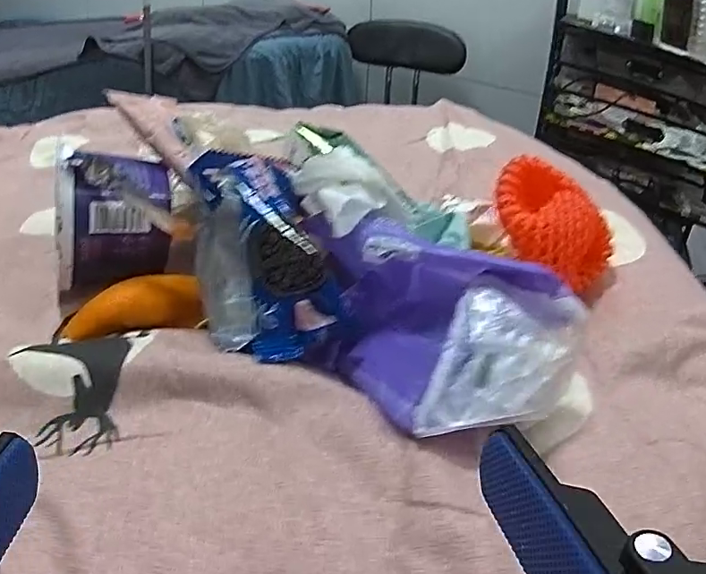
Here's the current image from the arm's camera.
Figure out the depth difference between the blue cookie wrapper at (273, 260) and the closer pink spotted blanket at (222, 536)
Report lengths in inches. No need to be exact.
around 3 in
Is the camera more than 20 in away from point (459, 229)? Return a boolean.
false
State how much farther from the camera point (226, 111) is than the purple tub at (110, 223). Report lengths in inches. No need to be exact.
around 12 in
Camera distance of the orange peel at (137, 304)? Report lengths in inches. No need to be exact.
around 10 in
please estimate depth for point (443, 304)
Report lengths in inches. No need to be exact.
around 9 in
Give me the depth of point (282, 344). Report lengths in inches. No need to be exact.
around 9 in
